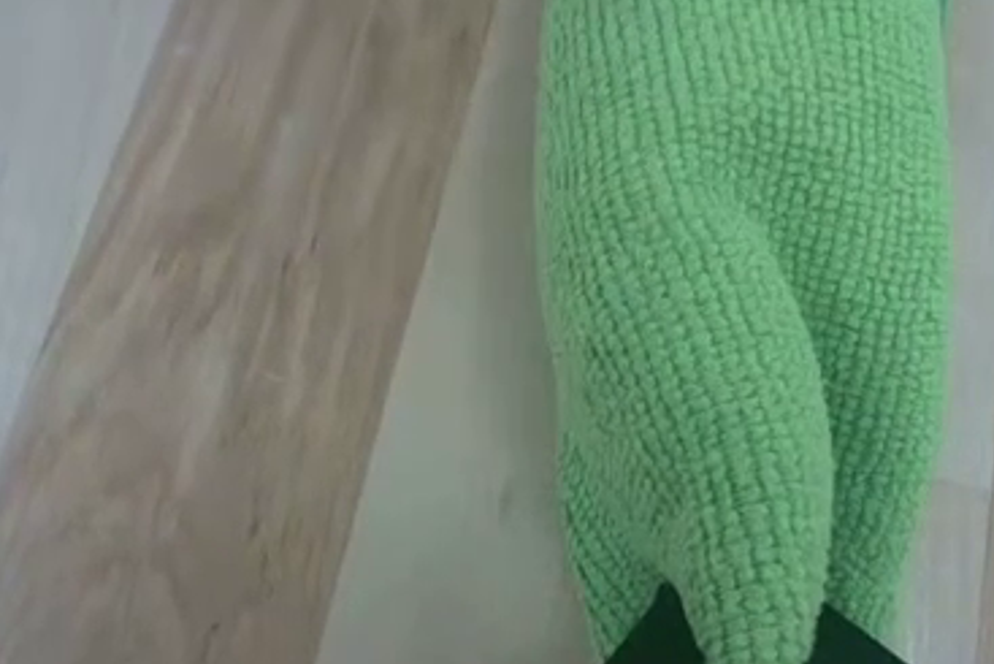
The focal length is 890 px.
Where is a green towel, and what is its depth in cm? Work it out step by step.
Location: (746, 204)
Opposite edges: (562, 436), (938, 436)
Apparent size = 938 − 562 = 376 px
Actual size ≈ 5.0 cm
Depth = focal length × actual size ÷ apparent size = 890 × 5.0 ÷ 376 = 11.8 cm
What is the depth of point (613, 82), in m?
0.115
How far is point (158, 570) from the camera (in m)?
0.108
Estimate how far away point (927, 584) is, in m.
0.118
